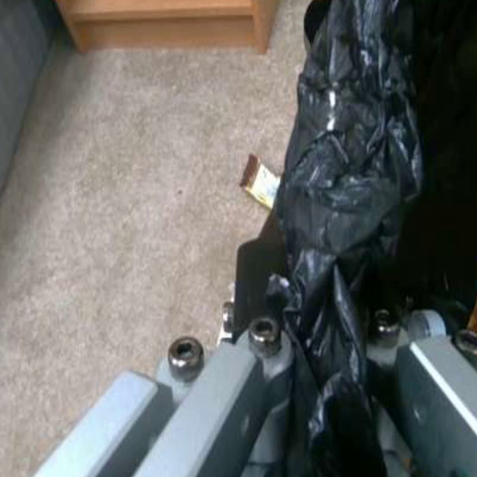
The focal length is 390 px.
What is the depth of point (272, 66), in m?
0.67
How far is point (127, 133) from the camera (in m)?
0.66
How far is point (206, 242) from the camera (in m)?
0.54
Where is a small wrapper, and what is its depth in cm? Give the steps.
Position in the image: (260, 183)
Endpoints: (249, 194), (271, 171)
Apparent size = sqrt((271 - 249)**2 + (194 - 171)**2) = 32 px
Actual size ~ 4.2 cm
Depth = focal length * actual size / apparent size = 390 * 4.2 / 32 = 51.2 cm
